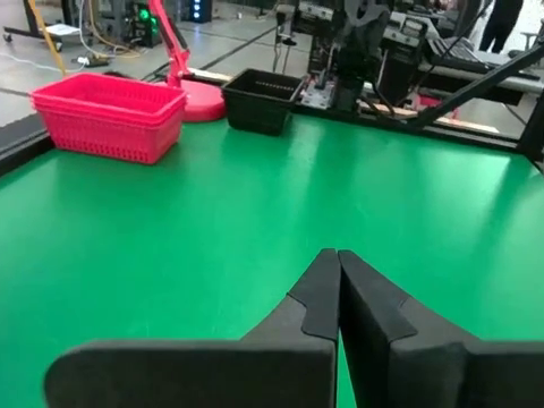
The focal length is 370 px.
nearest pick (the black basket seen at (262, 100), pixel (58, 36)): The black basket seen at (262, 100)
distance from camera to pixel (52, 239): 34.2cm
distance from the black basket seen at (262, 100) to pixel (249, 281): 32.6cm
